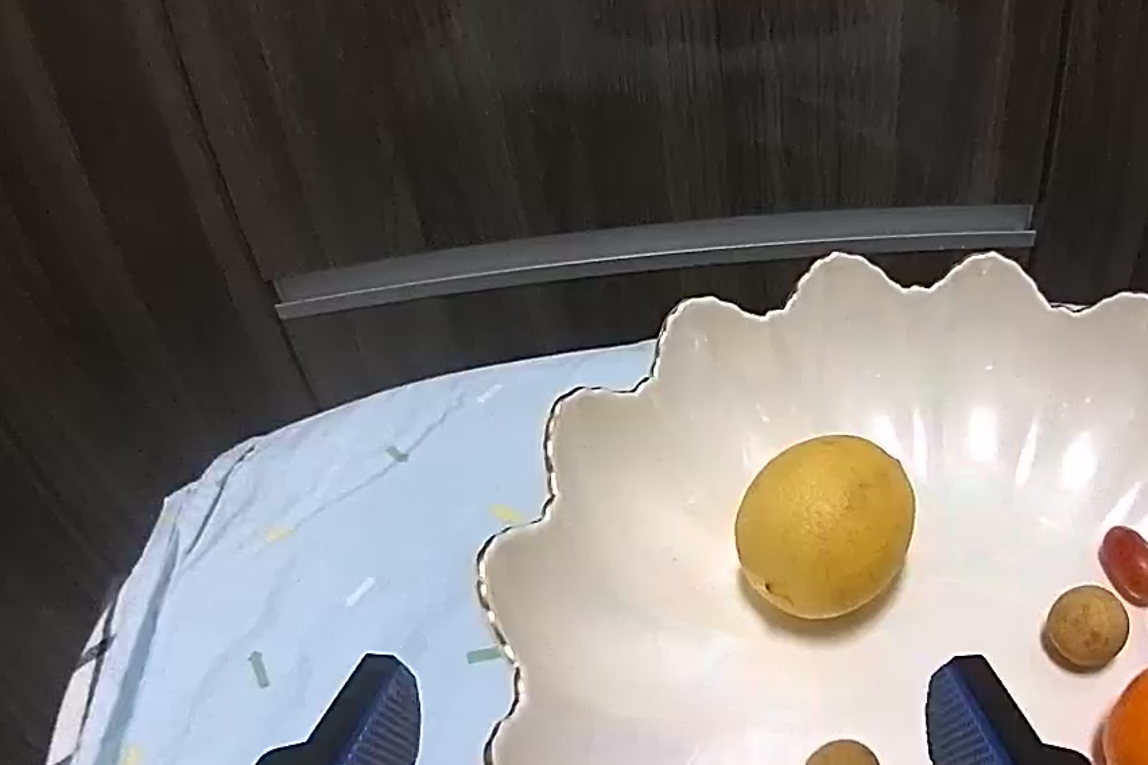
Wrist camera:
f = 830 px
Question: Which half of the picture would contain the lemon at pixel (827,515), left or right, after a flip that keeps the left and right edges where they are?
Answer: right

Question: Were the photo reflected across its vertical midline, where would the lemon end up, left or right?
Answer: left

